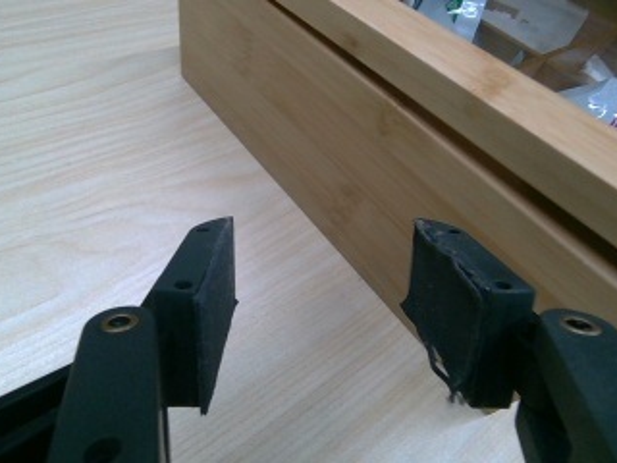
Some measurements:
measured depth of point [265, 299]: 16.2 cm
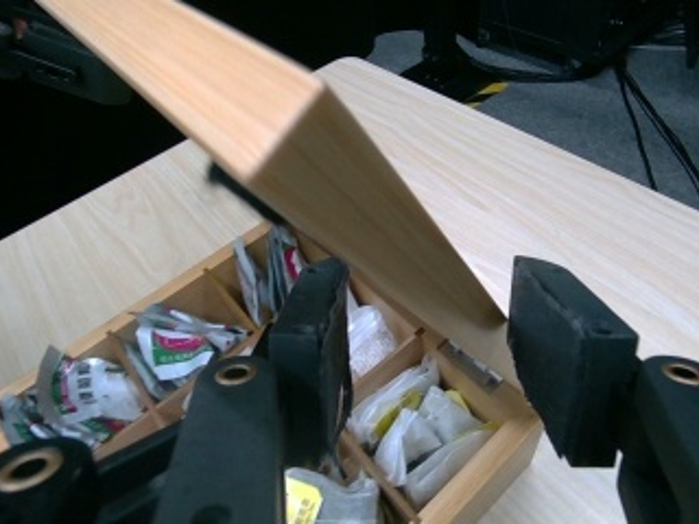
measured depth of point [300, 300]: 8.2 cm
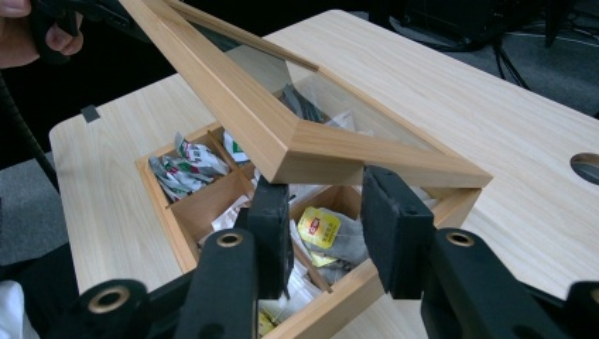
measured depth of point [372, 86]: 47.4 cm
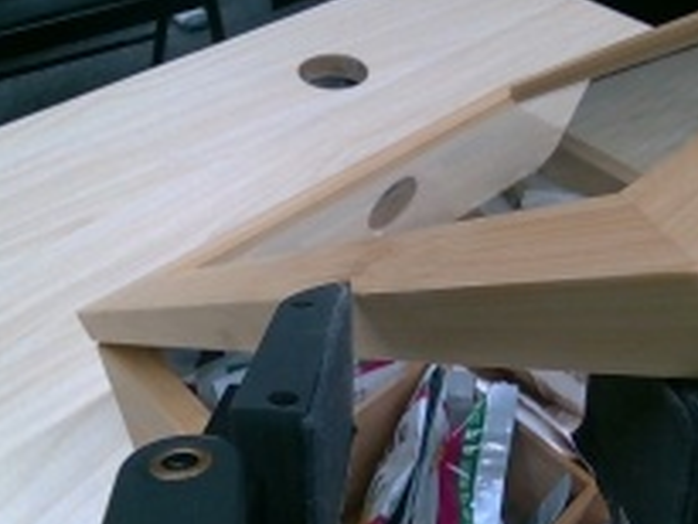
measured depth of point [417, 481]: 21.4 cm
